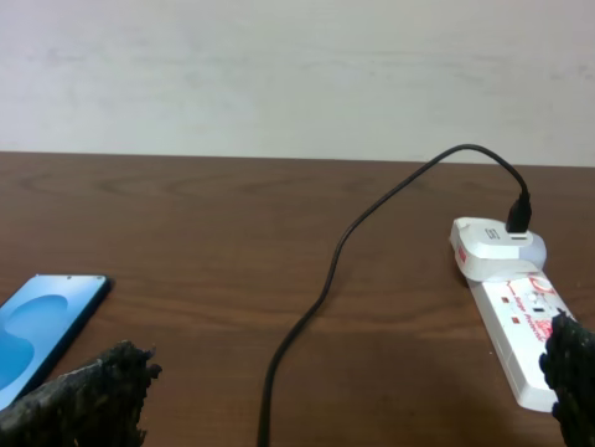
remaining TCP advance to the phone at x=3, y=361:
140 millimeters
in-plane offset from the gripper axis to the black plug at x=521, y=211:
right by 158 millimeters; down by 61 millimeters
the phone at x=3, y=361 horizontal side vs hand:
left
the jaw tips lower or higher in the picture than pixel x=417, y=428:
higher
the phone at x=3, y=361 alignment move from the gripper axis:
left by 231 millimeters; down by 135 millimeters
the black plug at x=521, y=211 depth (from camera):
336 millimeters
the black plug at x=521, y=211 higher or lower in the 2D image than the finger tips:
higher
